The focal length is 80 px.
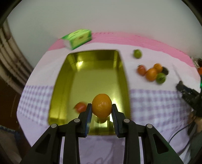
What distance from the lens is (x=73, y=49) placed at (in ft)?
1.072

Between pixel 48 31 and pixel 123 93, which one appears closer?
pixel 123 93

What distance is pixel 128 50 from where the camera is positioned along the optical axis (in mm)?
300

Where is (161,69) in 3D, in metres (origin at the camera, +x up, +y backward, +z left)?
(0.057, -0.212, -0.213)

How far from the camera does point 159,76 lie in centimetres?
19.4

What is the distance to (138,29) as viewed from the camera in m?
0.356

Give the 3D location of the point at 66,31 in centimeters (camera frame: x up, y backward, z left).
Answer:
(37.2, -40.6, 23.9)

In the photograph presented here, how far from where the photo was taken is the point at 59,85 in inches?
7.44

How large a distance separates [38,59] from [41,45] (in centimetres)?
23.2

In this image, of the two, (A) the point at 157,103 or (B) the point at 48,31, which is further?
(B) the point at 48,31

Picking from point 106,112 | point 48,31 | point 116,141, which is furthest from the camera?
point 48,31

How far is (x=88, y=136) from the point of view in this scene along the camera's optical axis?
15.0 centimetres

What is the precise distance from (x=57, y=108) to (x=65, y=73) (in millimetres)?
112

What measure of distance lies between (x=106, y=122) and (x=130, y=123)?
0.107 metres

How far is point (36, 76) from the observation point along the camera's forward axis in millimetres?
259

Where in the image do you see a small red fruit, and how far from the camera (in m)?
[80, 107], 0.161 m

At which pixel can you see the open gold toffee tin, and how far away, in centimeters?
(88, 80), 22.6 centimeters

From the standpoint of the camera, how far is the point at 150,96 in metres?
0.189

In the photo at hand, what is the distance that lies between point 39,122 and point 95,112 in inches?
7.99
